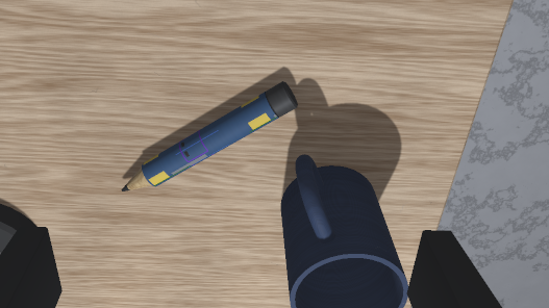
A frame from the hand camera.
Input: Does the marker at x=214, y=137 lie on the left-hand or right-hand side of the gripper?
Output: Left
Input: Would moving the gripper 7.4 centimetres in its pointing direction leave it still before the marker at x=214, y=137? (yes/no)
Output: Yes
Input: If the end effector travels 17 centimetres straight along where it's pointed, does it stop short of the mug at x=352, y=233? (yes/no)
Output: No
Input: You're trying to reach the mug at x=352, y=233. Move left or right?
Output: Right
